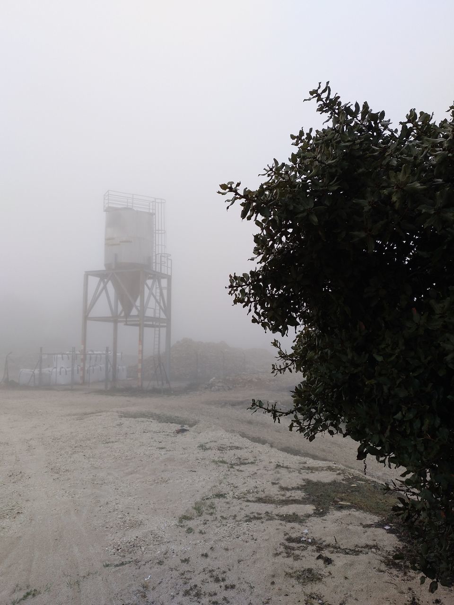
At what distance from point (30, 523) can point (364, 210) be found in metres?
5.82

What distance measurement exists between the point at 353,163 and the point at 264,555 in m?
4.22

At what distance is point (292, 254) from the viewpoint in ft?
9.71

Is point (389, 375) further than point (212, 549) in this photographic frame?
No

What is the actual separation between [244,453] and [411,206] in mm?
7798

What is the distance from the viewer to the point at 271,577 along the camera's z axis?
429 centimetres

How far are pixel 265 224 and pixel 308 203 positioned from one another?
41 cm

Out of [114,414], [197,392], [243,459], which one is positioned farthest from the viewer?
[197,392]

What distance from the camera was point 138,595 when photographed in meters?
4.11

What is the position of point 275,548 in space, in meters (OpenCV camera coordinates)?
(0.55, 2.80, 4.86)

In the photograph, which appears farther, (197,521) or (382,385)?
(197,521)

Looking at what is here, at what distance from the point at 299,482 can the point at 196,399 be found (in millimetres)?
13418

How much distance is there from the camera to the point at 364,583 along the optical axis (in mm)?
4098

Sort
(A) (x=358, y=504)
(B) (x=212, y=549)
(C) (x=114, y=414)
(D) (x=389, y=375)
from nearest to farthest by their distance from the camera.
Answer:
(D) (x=389, y=375), (B) (x=212, y=549), (A) (x=358, y=504), (C) (x=114, y=414)

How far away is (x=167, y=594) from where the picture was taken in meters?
4.11

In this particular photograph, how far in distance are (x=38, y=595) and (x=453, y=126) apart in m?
5.25

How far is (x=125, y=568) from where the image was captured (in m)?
4.55

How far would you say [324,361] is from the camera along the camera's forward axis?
3.22 metres

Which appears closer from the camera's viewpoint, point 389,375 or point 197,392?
point 389,375

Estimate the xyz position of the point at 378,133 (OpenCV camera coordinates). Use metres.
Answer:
(1.05, -1.16, 2.95)

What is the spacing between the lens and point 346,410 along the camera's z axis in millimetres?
3006

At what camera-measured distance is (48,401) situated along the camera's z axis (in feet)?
59.9

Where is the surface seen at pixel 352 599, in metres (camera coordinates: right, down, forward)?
(1.13, 2.69, 3.87)
